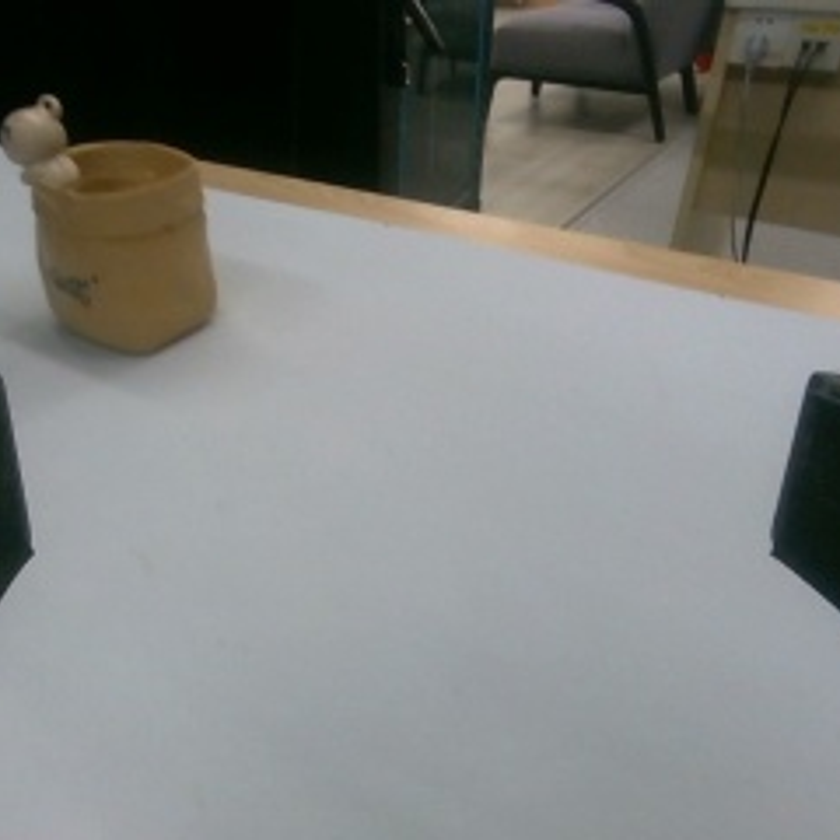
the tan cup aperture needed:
0.076 meters
